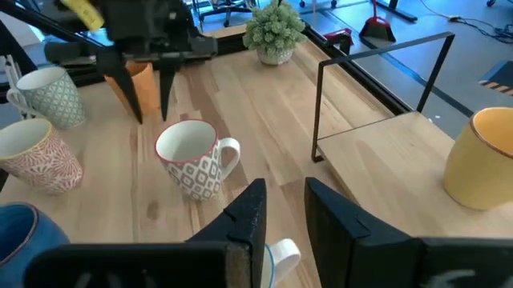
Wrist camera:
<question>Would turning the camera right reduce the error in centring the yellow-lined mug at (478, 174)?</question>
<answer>yes</answer>
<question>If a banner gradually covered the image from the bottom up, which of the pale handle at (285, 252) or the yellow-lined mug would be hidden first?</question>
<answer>the pale handle</answer>
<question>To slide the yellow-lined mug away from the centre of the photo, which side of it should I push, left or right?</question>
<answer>left</answer>
